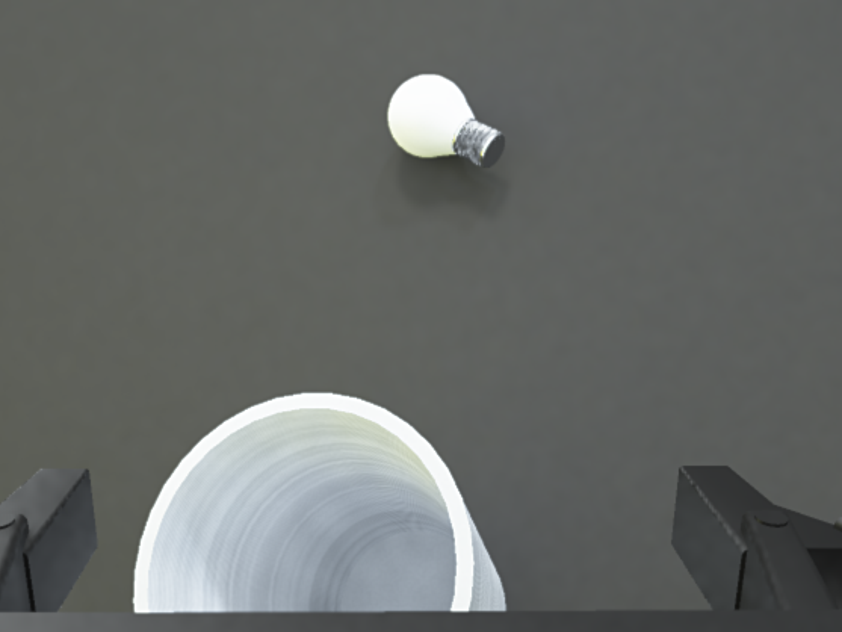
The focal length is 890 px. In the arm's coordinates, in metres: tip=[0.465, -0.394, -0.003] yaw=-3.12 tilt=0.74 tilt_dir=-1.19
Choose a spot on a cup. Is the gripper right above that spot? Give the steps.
Cup: at (313, 519)
Where the gripper would land, going straight down: (481, 570)
Gap right in the picture ~ -0.037 m
Gap up in the picture ~ 0.011 m
Picture right, in the arm's axes = (cos(yaw), sin(yaw)) = (cos(-3.12), sin(-3.12)) = (-1.000, -0.022)
Picture up, in the arm's axes = (-sin(yaw), cos(yaw)) = (0.022, -1.000)
Move = gap right * picture right + gap up * picture up = -0.037 * (-1.000, -0.022) + 0.011 * (0.022, -1.000) = (0.037, -0.010) m
New position = tip + move = (0.465, -0.394) + (0.037, -0.010) = (0.502, -0.404) m
Distance to move = sqrt(0.037**2 + (-0.010)**2) = 0.038 m
Lined up (within 0.02 m)? 0.038 >= 0.02, so no
